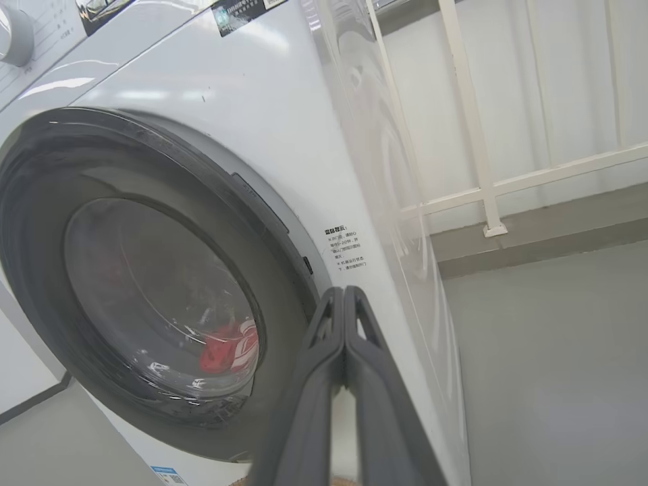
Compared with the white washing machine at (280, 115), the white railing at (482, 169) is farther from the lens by 82.7 cm.
